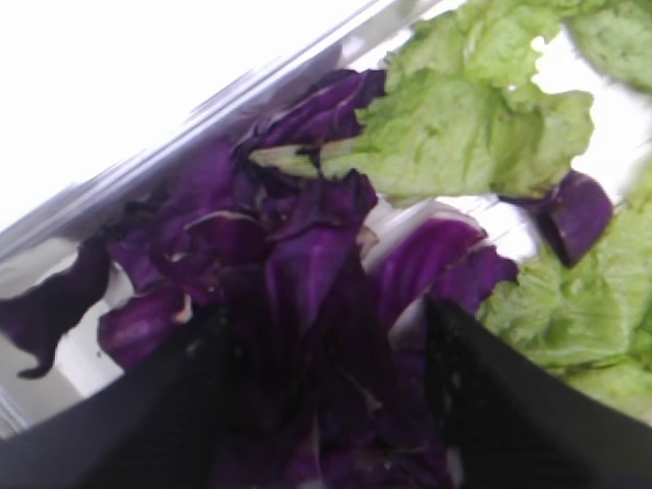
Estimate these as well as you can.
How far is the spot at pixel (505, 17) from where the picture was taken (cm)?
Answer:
The camera is 12.1 cm from the spot at pixel (505, 17).
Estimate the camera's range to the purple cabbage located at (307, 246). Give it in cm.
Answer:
Roughly 11.5 cm.
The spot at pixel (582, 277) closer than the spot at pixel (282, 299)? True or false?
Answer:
False.
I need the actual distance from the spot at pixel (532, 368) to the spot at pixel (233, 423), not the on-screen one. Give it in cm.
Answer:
Looks like 7.4 cm.
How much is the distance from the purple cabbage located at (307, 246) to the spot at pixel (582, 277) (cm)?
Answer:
That's roughly 8.0 cm.
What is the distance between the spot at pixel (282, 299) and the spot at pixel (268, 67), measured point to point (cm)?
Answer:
Just about 5.7 cm.
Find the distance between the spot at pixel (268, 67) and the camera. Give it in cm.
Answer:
The spot at pixel (268, 67) sits about 12.4 cm away.
